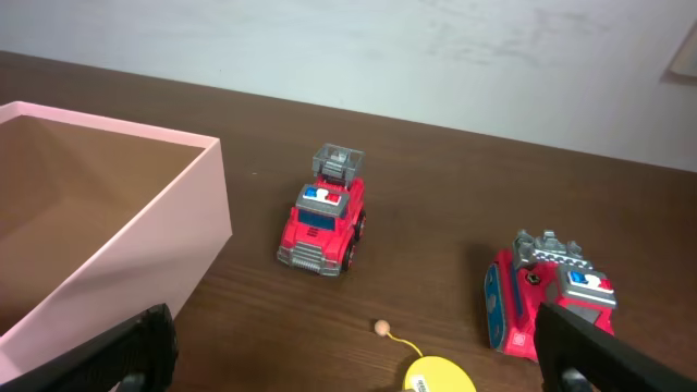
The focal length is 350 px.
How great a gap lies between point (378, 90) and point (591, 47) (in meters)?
0.31

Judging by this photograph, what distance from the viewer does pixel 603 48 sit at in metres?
0.49

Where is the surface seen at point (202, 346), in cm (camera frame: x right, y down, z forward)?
(-10.2, 10.8, 24.9)

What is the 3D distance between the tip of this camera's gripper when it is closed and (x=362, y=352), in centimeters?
18.4

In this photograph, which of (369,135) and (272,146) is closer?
(272,146)

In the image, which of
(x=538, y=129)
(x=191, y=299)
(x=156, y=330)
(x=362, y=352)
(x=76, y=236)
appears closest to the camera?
(x=156, y=330)

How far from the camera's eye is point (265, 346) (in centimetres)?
25.5

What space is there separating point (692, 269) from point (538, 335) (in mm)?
426

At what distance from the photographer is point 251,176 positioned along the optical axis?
16.74 inches

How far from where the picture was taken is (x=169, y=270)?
0.25 meters

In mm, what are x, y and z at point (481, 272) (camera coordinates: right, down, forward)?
(130, 74, 336)

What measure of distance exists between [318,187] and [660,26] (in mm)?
519

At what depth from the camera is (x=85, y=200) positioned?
0.34 metres

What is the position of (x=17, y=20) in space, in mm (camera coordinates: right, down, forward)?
(-599, -319, 643)

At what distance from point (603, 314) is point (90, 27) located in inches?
32.49

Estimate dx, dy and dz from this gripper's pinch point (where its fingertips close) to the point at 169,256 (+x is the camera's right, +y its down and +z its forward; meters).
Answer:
(-0.121, 0.008, 0.147)

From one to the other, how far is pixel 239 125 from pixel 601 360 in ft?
1.72

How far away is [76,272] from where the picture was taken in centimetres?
16.6

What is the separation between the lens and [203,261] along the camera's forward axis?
296mm

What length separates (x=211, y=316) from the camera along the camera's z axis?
0.27m

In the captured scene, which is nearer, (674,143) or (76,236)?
(76,236)

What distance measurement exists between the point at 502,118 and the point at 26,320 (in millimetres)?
606

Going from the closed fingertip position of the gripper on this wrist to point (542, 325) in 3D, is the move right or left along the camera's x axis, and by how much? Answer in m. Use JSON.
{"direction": "right", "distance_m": 0.049}

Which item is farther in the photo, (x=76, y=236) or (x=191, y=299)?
(x=76, y=236)

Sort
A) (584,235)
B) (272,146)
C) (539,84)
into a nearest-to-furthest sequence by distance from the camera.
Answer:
1. (584,235)
2. (272,146)
3. (539,84)

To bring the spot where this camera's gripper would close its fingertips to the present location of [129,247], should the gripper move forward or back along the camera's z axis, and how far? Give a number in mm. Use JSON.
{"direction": "forward", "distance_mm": 103}

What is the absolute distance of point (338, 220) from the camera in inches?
11.37
